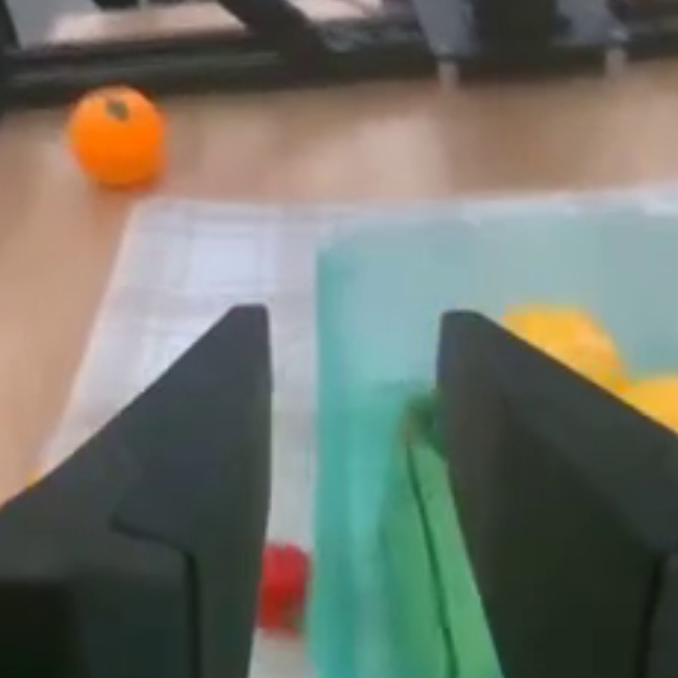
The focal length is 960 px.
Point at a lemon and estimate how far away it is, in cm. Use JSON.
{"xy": [579, 334], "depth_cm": 31.8}
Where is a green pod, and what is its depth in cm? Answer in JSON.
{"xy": [443, 638], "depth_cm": 25.9}
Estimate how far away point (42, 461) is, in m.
0.358
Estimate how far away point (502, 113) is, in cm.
57.5
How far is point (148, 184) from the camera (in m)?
0.539
